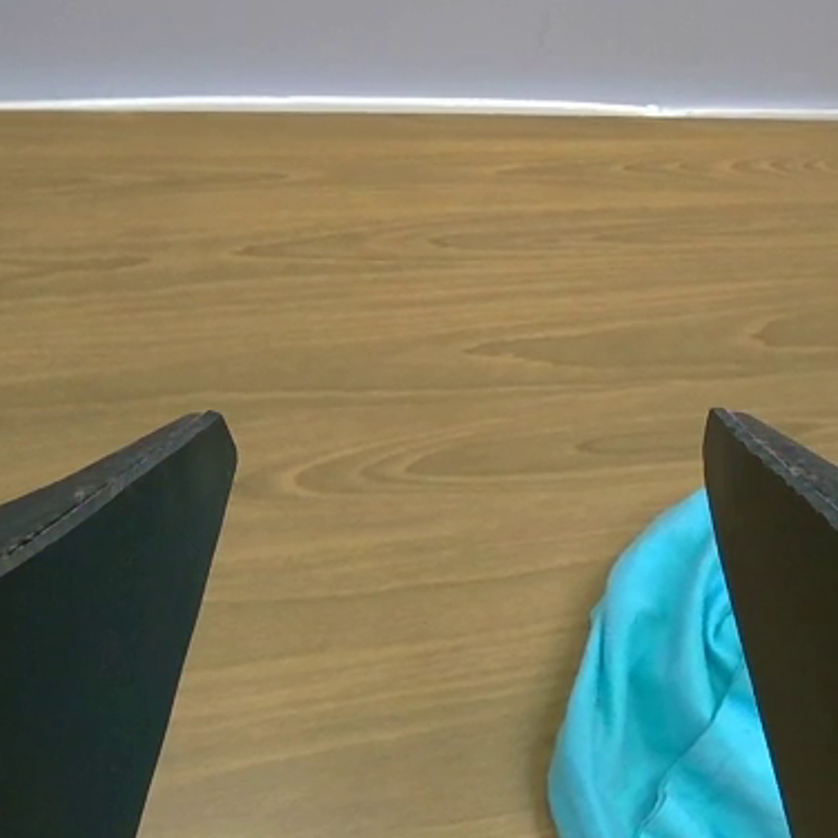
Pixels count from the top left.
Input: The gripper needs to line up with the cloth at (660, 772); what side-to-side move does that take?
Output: right: 71 mm
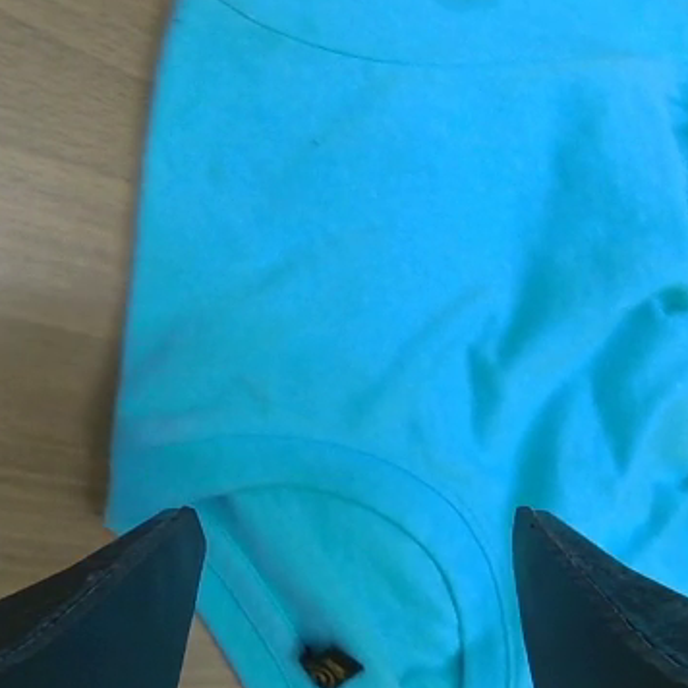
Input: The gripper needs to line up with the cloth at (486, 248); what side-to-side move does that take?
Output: right: 39 mm
